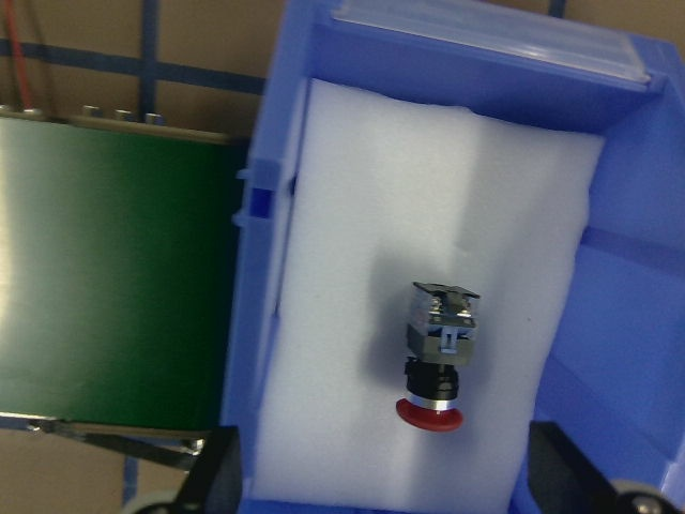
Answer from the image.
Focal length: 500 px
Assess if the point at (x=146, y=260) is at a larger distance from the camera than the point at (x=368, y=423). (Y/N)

N.

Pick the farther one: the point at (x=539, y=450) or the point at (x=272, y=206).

The point at (x=272, y=206).

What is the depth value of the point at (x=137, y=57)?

~28.8 cm.

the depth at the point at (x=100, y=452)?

~34.0 cm.

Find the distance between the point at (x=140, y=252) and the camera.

~24.2 cm.

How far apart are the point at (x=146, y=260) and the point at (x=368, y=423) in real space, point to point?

~16.6 cm.

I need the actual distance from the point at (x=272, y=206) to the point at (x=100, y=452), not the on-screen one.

~26.6 cm.

